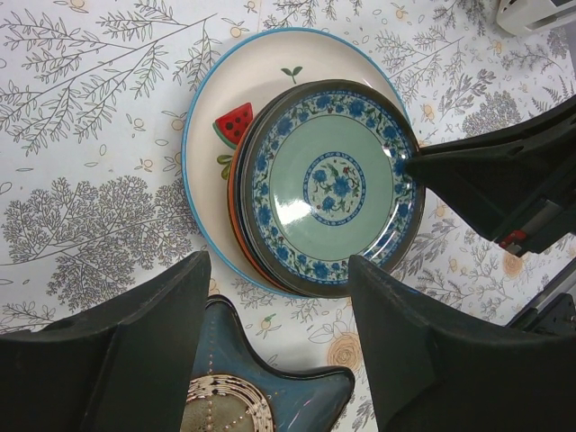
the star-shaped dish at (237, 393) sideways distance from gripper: Left 32 mm.
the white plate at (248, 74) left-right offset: Left 23 mm.
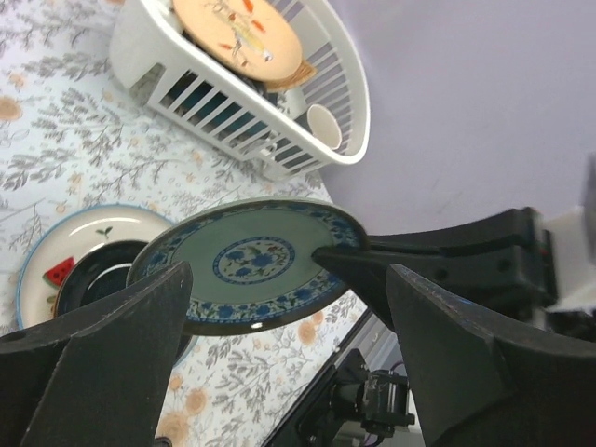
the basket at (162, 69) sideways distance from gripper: Left 162 mm.
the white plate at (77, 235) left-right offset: Left 232 mm.
